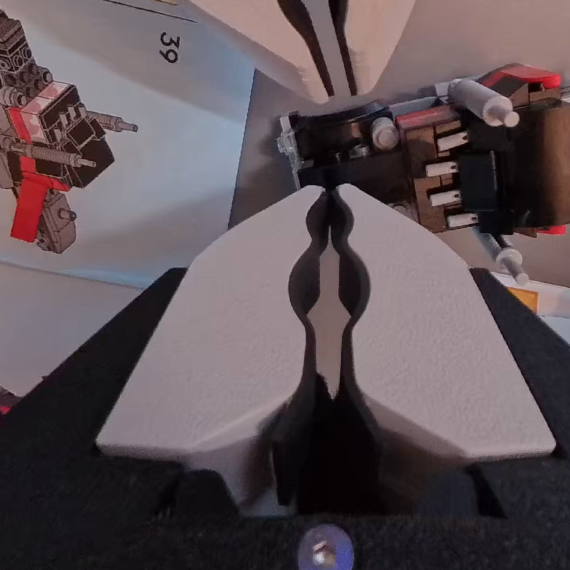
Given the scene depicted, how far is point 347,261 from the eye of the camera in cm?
10.1

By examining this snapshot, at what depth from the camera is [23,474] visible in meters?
0.07

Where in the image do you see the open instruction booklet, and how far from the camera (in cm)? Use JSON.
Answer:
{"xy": [57, 82], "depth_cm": 16.7}

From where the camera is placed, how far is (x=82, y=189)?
0.19 metres

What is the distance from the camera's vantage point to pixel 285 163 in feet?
0.57

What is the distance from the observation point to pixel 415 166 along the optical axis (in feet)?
0.42

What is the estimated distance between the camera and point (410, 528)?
5.6cm

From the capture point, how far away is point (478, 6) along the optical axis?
14.1 centimetres

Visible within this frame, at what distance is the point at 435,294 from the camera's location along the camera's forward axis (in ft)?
0.29
